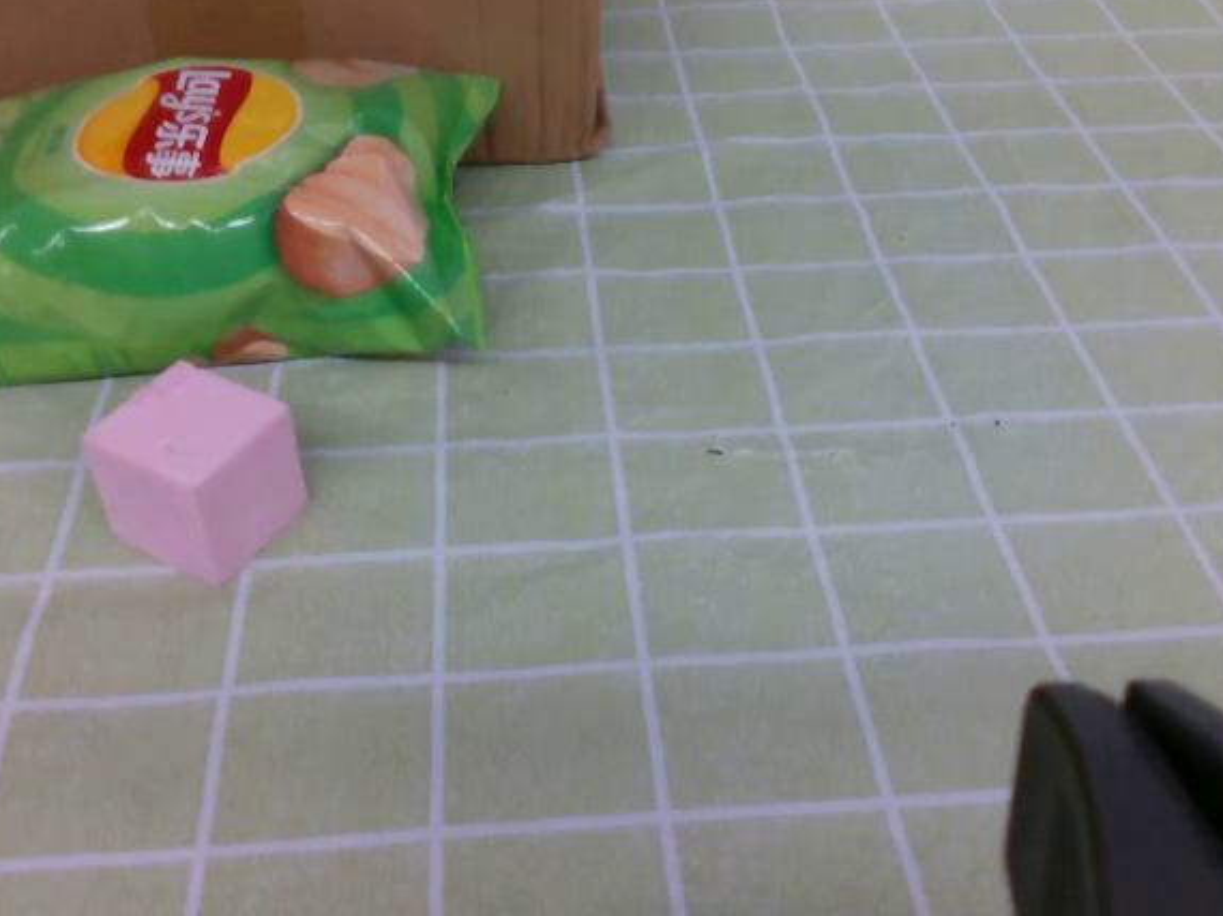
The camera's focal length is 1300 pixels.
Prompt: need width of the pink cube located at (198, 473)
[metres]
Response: 0.05 metres.

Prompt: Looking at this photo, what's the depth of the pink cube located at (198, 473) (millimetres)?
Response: 312 millimetres.

